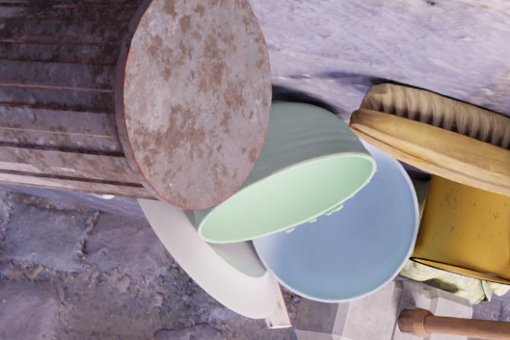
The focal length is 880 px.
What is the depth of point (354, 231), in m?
0.768
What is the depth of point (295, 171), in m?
0.663
